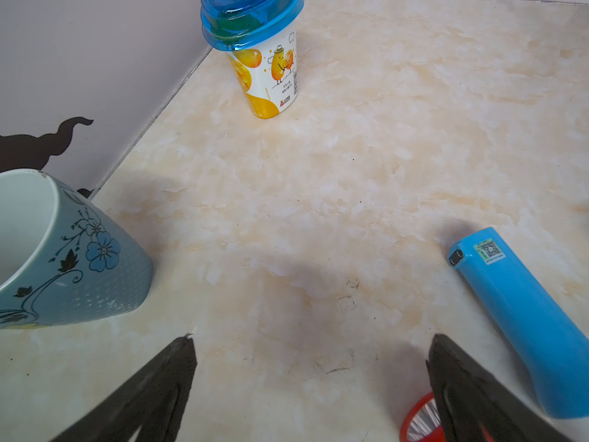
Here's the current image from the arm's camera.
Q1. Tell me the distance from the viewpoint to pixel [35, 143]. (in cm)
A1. 28.8 cm or so.

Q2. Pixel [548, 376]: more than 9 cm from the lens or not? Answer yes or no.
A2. yes

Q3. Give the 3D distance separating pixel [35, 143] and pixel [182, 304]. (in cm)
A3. Straight line: 25.5 cm.

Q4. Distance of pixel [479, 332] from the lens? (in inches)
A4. Somewhere near 6.9 in.

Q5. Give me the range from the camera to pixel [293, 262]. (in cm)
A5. The camera is 21.7 cm from pixel [293, 262].

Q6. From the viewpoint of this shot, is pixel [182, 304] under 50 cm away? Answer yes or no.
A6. yes

